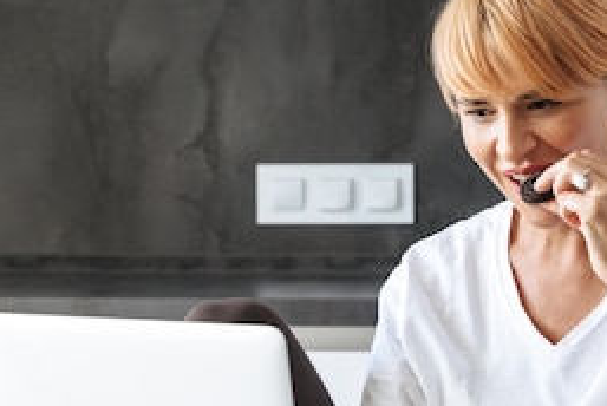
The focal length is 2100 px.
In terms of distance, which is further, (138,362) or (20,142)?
(20,142)

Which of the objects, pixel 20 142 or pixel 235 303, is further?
pixel 20 142

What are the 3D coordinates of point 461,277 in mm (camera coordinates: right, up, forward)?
(169, -79, 2241)

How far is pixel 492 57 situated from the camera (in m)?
2.10

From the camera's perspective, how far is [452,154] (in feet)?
12.1

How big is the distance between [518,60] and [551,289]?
27 centimetres

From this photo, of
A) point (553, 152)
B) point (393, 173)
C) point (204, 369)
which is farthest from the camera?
point (393, 173)

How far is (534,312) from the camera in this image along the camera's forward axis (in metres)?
2.20

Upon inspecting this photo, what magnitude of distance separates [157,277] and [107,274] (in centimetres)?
9

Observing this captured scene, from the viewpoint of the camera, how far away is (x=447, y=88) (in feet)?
7.11

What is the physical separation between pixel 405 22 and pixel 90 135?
589 millimetres

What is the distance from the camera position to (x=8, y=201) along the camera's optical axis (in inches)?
148

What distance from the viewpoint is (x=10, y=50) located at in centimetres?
376

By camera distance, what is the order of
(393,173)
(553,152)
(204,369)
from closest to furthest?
(204,369) < (553,152) < (393,173)

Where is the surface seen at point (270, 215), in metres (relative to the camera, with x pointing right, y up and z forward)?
(-0.06, -0.02, 3.71)

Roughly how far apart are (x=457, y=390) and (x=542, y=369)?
95 mm

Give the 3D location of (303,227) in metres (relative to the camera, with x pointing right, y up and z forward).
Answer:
(0.00, -0.04, 3.71)

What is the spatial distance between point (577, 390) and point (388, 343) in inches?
8.6

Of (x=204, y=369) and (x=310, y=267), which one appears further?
(x=310, y=267)

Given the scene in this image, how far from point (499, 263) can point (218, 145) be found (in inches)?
60.4

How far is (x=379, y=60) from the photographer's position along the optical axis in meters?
3.69

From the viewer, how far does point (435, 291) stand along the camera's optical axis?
88.6 inches

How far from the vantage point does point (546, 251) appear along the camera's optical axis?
2.23m
